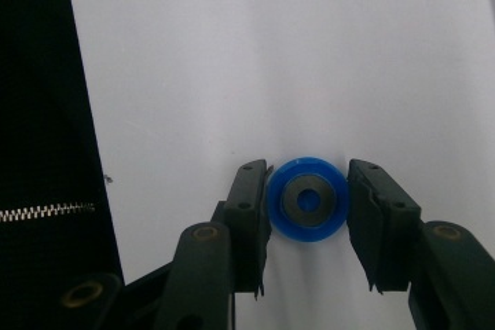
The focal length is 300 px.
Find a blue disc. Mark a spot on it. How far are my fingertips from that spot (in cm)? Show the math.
Where the fingertips would meet: pixel (305, 182), depth ≈ 11.2 cm
Blue disc: pixel (307, 184), depth ≈ 9.1 cm
Forward = object depth - fingertip depth = 9.1 - 11.2 = -2.1 cm
Right of the fingertips ≈ -0.1 cm
Down from the fingertips ≈ 0.0 cm
Straight-line distance = sqrt(forward^2 + right^2 + down^2) = sqrt((-2.1)^2 + (-0.1)^2 + 0.0^2) = 2.1 cm
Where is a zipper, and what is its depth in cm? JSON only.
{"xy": [54, 209], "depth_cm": 14.9}
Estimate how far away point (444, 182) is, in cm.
11.1
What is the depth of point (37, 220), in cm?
14.5
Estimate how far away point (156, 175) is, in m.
0.111
